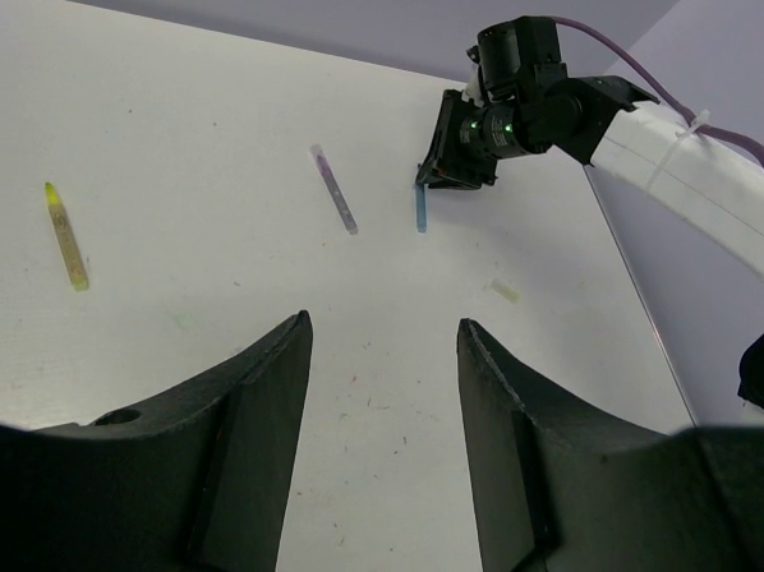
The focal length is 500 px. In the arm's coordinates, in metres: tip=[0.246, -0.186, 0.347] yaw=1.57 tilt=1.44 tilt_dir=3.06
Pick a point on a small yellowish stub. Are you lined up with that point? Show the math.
Small yellowish stub: pixel (76, 268)
Going straight down, the gripper lands at: (200, 475)
Error right in the image: about -0.136 m
Error up in the image: about 0.154 m
Image right, in the arm's axes = (cos(yaw), sin(yaw)) = (cos(1.57), sin(1.57)) = (0.001, 1.000)
Image up, in the arm's axes = (-sin(yaw), cos(yaw)) = (-1.000, 0.001)
Move = error right * image right + error up * image up = -0.136 * (0.001, 1.000) + 0.154 * (-1.000, 0.001) = (-0.154, -0.136) m
Target = tip + move = (0.246, -0.186) + (-0.154, -0.136) = (0.092, -0.322) m
Distance to move = sqrt((-0.154)^2 + (-0.136)^2) = 0.205 m
Lined up (within 0.02 m)? 0.205 >= 0.02, so no
